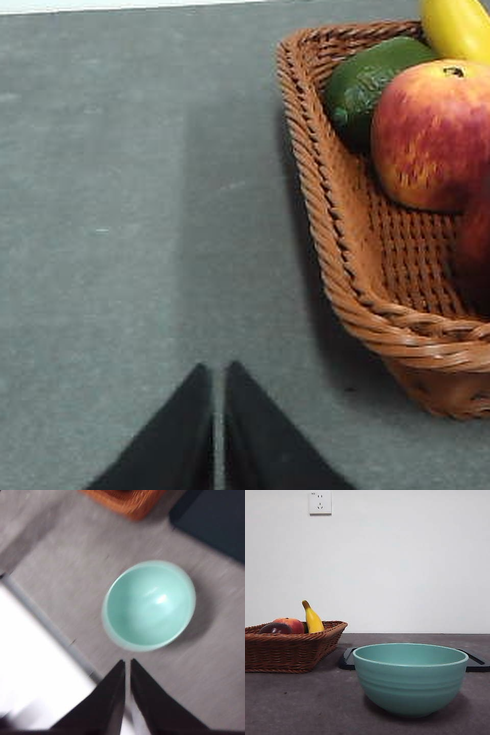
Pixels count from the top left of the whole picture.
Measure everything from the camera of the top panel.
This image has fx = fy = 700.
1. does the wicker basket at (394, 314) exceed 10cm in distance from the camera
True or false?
true
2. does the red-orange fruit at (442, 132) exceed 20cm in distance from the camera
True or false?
true
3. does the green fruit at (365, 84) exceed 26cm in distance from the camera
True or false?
true
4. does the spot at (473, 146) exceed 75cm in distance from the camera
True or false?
false
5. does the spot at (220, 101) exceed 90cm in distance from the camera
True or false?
false
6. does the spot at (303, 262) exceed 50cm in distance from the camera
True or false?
false
